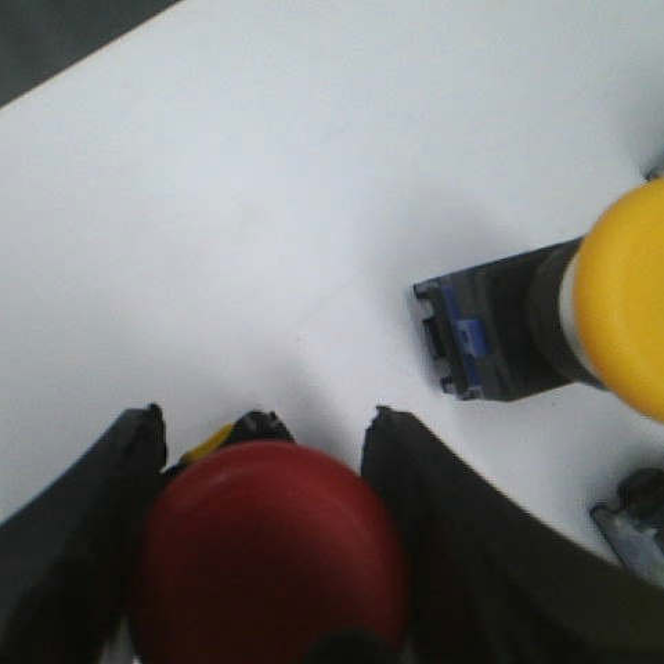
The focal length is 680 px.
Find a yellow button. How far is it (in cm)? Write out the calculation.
Position in the image: (641, 273)
Edges: (639, 187), (639, 410)
Size in the image = 410 - 187 = 223 px
Physical size ≈ 3.3 cm
Depth = focal length · physical size / size in the image = 680 · 3.3 / 223 = 10.1 cm
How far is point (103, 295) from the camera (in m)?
0.164
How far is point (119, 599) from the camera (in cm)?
9.8
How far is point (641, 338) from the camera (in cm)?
9.8
